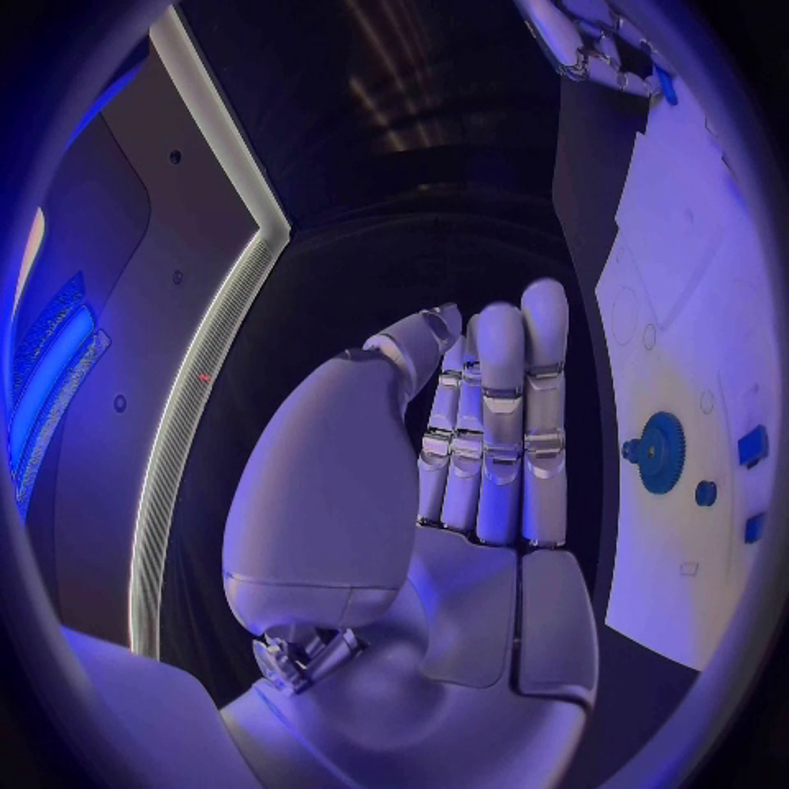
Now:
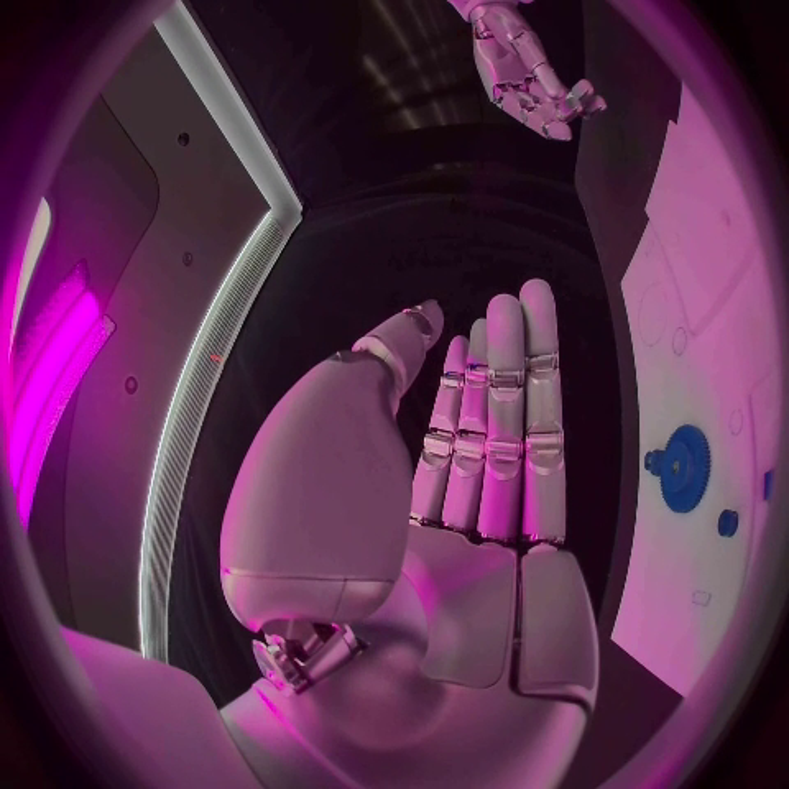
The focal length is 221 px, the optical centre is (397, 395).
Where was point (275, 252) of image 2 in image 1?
[263, 272]
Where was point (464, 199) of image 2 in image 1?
[447, 218]
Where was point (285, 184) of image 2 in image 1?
[273, 205]
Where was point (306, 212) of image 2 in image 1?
[294, 233]
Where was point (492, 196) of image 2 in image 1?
[474, 214]
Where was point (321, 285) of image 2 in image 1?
[310, 304]
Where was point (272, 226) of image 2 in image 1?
[260, 246]
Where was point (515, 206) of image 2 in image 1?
[496, 222]
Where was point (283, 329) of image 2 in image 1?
[273, 348]
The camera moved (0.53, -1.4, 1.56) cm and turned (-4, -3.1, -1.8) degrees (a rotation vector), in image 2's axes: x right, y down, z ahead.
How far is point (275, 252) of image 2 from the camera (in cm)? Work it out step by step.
Same point in image 1: (263, 272)
Lens distortion: too large to triangulate
Estimated depth ≈ 128.5 cm
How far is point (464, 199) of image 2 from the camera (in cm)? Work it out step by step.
Same point in image 1: (447, 218)
Lens distortion: too large to triangulate
Estimated depth ≈ 71.1 cm
